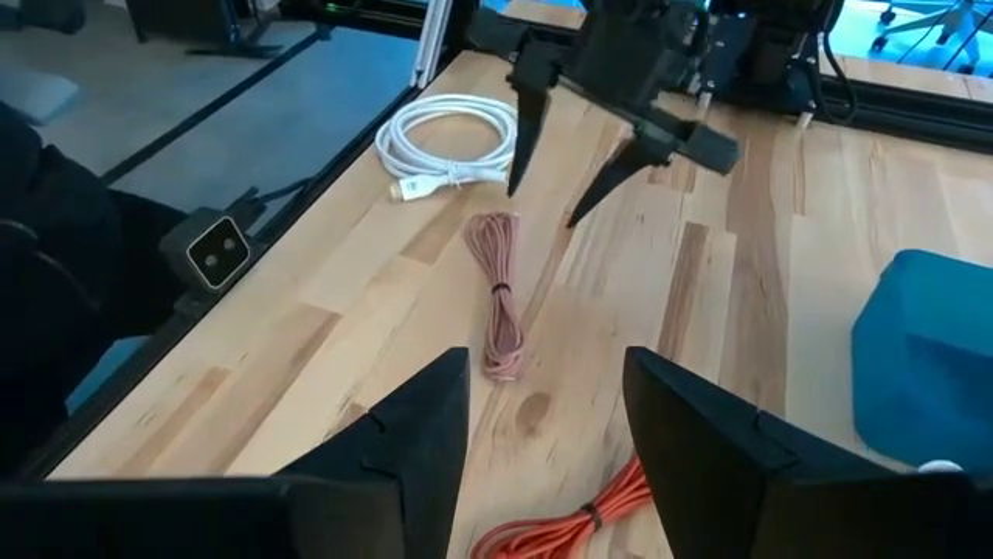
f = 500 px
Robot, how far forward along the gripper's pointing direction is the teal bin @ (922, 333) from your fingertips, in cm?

Around 23.1 cm forward.

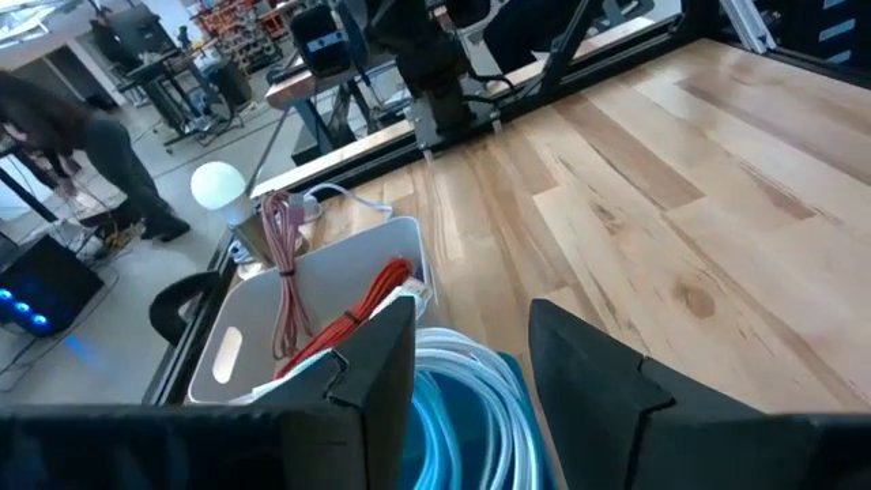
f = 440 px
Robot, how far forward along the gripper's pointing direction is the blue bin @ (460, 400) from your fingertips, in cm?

Around 12.5 cm forward.

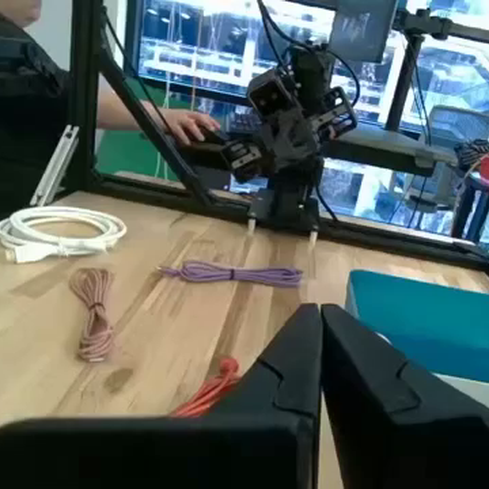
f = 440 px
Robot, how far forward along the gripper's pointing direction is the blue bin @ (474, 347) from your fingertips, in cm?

Around 22.4 cm forward.

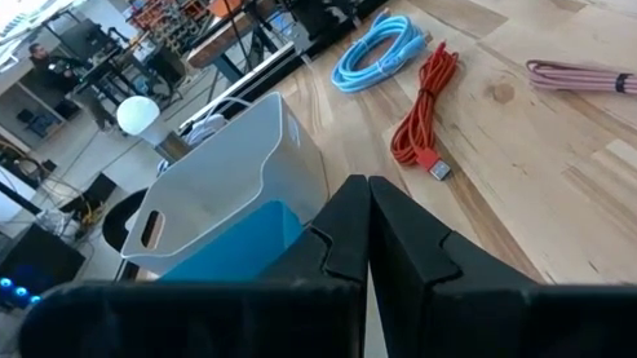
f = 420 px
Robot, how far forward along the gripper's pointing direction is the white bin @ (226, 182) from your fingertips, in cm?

Around 35.1 cm forward.

